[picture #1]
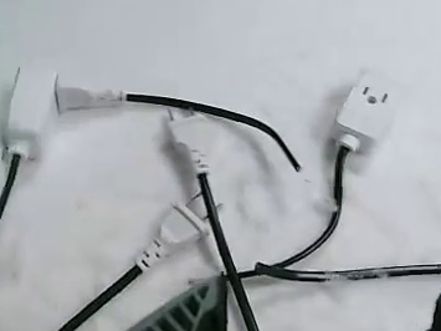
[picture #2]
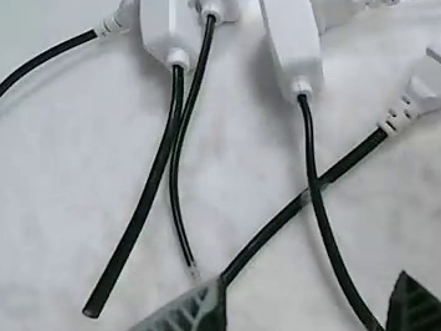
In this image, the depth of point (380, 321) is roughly 0.19 meters.
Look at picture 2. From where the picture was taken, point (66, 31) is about 0.32 meters away.
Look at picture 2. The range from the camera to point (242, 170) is 0.24 meters.
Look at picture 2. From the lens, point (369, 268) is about 0.20 meters away.
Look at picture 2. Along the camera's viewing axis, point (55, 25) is 0.32 meters out.
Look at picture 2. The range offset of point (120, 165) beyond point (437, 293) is 0.08 meters.
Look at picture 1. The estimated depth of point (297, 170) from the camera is 0.32 meters.
